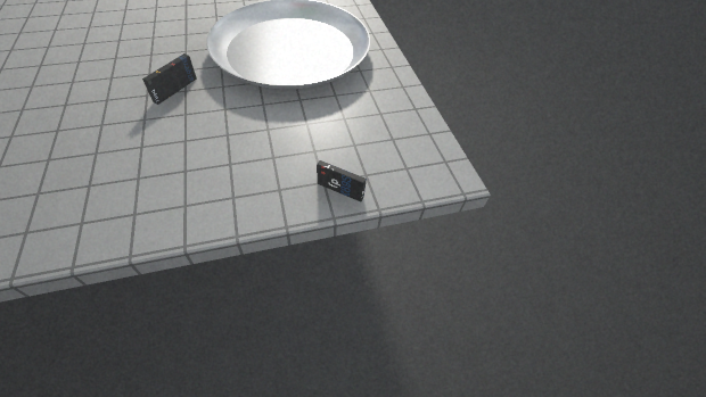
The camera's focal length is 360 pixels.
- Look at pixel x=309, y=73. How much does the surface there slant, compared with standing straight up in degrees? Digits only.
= 90
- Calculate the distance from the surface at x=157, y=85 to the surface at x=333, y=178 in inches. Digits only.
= 12.0
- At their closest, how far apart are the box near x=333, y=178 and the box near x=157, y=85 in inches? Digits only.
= 11.1
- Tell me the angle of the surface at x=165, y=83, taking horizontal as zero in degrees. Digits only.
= 90
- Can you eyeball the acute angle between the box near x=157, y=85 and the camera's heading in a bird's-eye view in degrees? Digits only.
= 26
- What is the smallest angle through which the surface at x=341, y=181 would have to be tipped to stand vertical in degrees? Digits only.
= 1
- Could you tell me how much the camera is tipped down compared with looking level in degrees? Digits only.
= 53
